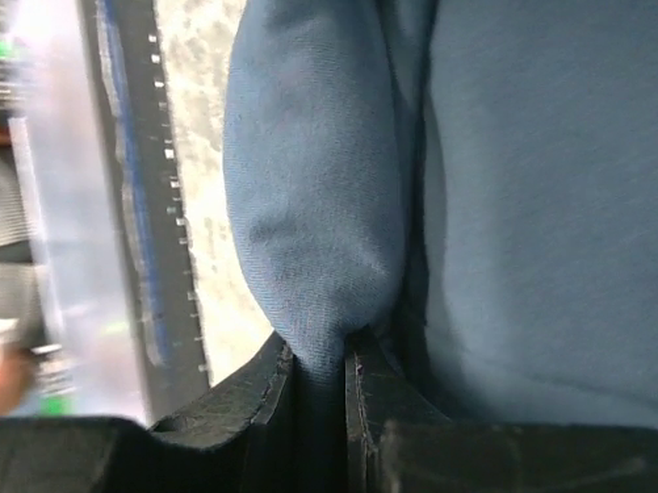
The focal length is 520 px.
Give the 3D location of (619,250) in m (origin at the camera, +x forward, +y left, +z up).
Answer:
(0.105, -0.060, -0.001)

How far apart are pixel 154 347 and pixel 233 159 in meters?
0.250

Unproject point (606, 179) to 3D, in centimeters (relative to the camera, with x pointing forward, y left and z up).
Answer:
(10.5, -5.8, 1.4)

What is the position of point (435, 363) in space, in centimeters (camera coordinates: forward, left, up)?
(14.7, -3.1, -3.4)

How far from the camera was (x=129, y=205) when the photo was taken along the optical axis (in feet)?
1.137

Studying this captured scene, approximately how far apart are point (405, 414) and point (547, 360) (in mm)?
58

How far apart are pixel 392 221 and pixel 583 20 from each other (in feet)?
0.191

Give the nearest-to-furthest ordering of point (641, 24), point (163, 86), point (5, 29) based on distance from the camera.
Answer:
point (641, 24), point (163, 86), point (5, 29)

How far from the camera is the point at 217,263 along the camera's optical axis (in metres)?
0.262

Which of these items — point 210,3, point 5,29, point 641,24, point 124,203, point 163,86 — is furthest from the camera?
point 5,29

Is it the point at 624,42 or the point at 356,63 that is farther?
the point at 356,63

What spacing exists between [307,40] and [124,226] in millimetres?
276

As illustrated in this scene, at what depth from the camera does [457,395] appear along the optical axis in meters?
0.142

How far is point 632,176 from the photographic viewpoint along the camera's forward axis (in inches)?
3.99

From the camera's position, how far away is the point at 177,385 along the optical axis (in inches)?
12.83

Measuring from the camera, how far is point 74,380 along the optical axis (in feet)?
2.057

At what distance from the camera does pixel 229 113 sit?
0.134 metres

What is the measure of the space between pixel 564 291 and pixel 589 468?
0.093 meters

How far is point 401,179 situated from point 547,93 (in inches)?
1.60

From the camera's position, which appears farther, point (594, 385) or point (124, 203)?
point (124, 203)

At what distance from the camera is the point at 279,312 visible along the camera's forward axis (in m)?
0.120

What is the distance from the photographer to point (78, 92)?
0.414m
